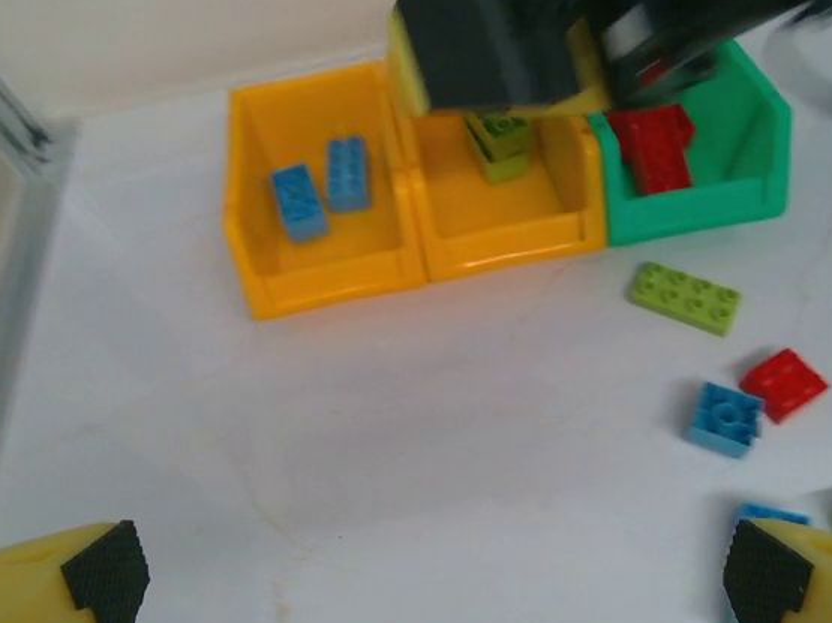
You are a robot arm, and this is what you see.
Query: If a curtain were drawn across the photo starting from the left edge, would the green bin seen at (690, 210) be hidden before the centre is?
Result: no
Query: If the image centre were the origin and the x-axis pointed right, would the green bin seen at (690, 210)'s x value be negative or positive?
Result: positive
